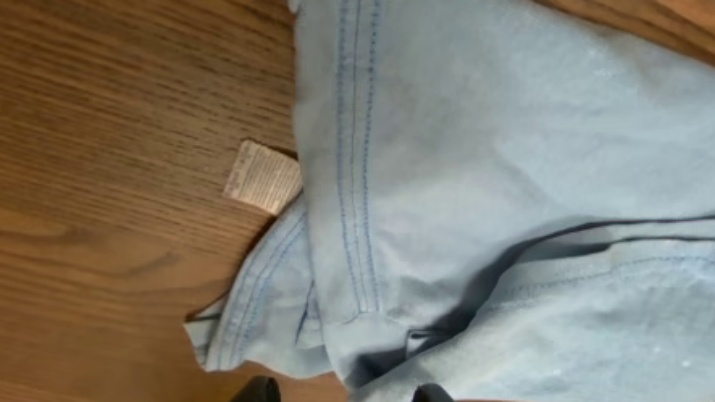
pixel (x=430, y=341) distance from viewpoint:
214 millimeters
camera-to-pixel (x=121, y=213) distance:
203 millimeters
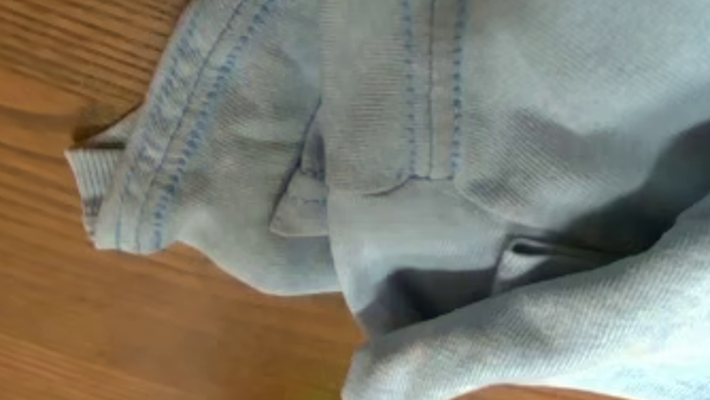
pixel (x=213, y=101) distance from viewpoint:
138 millimeters
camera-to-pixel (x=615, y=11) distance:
113 millimeters
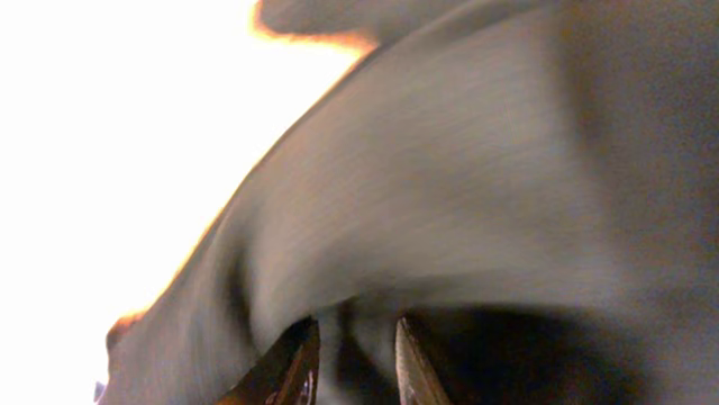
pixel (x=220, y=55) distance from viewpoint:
161 millimeters
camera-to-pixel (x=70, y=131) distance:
235 millimeters
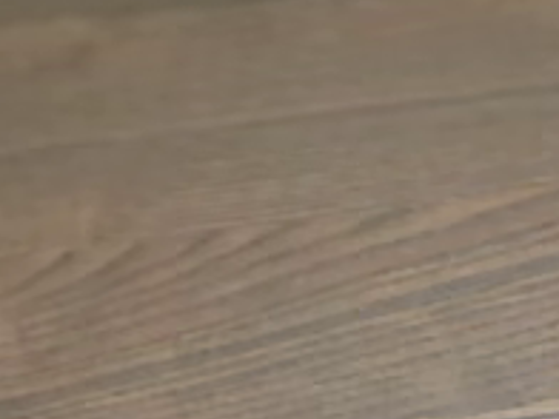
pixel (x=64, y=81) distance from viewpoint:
532 millimeters
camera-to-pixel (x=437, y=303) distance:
357 millimeters
